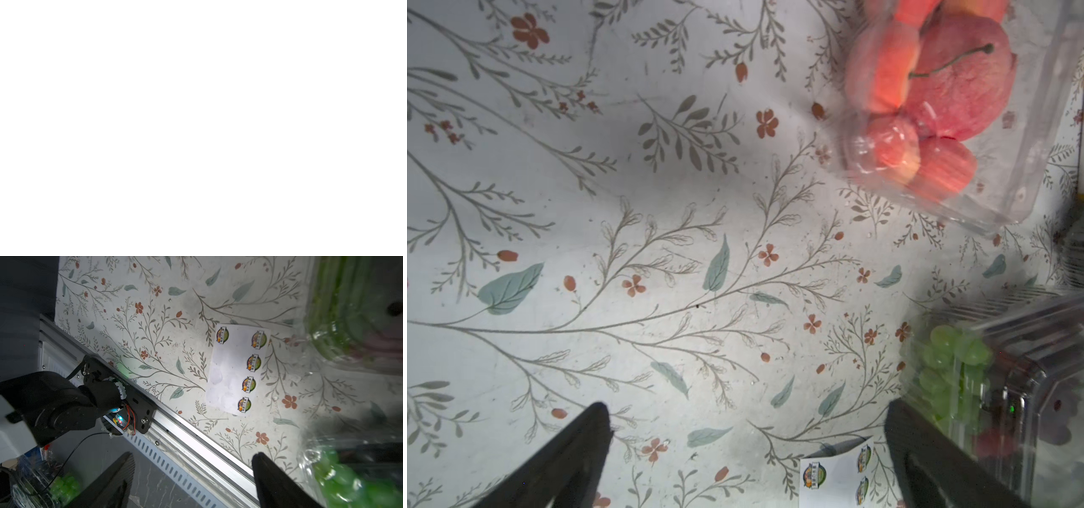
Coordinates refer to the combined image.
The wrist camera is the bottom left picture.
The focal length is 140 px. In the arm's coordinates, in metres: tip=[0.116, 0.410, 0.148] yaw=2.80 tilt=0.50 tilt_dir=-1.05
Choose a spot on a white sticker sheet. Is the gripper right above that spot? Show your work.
White sticker sheet: pixel (237, 369)
Spot straight below the gripper: (229, 403)
Offset right in the picture ≈ 0.009 m
Offset up in the picture ≈ 0.048 m
Picture right, in the arm's axes = (cos(yaw), sin(yaw)) = (cos(2.80), sin(2.80)) = (-0.942, 0.335)
Picture up, in the arm's axes = (-sin(yaw), cos(yaw)) = (-0.335, -0.942)
Move = offset right × picture right + offset up × picture up = 0.009 × (-0.942, 0.335) + 0.048 × (-0.335, -0.942) = (-0.025, -0.042) m
Target = tip + move = (0.116, 0.410) + (-0.025, -0.042) = (0.091, 0.368) m
Length of the move = √((-0.025)² + (-0.042)²) = 0.049 m
Lined up (within 0.02 m)? 0.049 ≥ 0.02, so no
